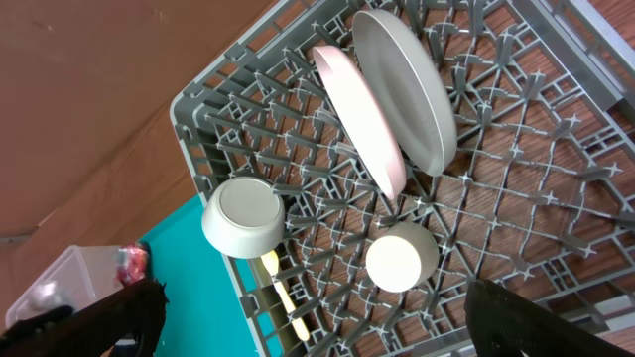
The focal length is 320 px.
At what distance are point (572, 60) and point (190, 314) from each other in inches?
26.79

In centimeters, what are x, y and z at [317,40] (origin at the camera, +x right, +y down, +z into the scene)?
(0.6, -21.5, 50.4)

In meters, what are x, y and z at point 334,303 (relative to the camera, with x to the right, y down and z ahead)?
(0.029, 0.182, 0.461)

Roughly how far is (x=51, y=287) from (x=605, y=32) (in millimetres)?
1020

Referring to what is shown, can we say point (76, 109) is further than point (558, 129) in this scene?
Yes

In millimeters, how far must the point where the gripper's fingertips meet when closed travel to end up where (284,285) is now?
396

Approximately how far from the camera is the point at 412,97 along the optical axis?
34.0 cm

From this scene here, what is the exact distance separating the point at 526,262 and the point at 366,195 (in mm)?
203

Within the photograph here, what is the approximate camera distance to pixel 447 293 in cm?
39.8

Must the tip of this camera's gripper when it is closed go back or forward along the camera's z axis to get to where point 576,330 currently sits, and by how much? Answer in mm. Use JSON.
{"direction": "back", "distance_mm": 32}

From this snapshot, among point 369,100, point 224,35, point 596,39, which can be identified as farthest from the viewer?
point 224,35

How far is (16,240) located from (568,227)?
127.7cm

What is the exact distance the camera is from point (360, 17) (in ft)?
1.024

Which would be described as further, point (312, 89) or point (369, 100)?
point (312, 89)

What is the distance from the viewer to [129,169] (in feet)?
2.341

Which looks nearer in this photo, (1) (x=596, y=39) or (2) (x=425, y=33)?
(1) (x=596, y=39)

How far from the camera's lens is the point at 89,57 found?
509 millimetres

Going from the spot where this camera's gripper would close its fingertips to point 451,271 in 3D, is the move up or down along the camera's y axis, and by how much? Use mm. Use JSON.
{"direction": "down", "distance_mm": 82}

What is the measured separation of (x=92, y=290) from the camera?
0.585 m

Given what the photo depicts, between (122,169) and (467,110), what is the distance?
70.8 centimetres

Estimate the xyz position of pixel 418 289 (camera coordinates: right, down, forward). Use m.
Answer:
(0.132, 0.143, 0.408)

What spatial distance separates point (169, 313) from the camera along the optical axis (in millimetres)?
621

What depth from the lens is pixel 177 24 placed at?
0.526 meters

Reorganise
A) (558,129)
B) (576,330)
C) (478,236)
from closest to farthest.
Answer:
(576,330) < (558,129) < (478,236)

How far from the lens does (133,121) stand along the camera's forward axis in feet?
2.257

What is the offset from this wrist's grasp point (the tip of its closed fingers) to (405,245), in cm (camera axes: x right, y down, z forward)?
(9.2, 3.4, 22.9)

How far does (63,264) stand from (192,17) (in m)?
0.567
